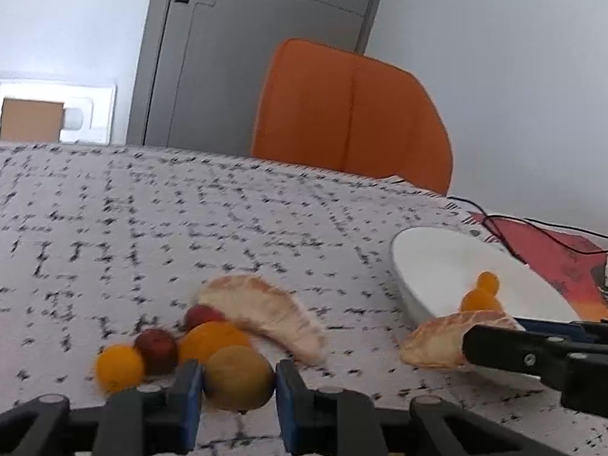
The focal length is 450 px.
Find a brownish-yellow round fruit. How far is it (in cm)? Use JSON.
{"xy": [240, 377], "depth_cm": 13.9}
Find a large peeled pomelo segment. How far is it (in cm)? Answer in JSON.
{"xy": [267, 311], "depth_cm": 27.8}
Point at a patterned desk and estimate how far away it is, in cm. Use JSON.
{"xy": [66, 236], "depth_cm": 31.5}
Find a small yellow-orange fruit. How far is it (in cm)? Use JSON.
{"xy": [120, 367], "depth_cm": 20.9}
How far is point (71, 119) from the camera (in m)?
1.54
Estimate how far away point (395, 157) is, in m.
0.88
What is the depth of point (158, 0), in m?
1.39
